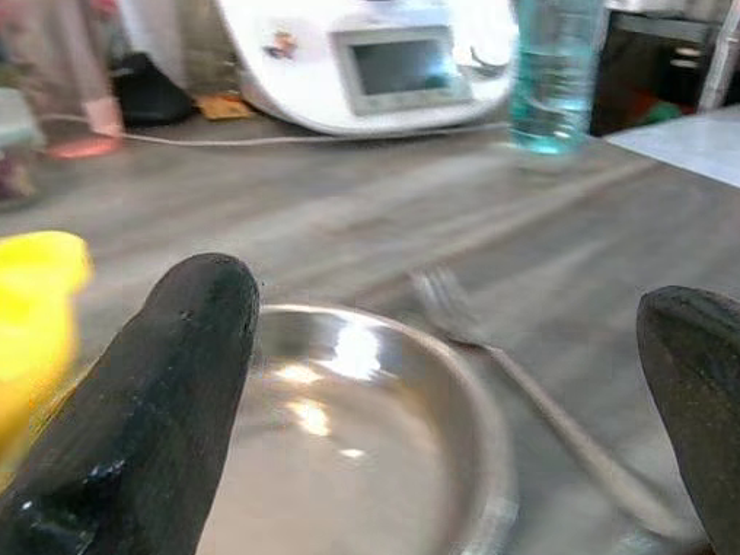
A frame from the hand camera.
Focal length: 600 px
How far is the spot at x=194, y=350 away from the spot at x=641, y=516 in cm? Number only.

19.0

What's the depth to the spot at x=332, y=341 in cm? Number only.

24.4

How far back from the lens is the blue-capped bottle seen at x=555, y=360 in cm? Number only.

not in the image

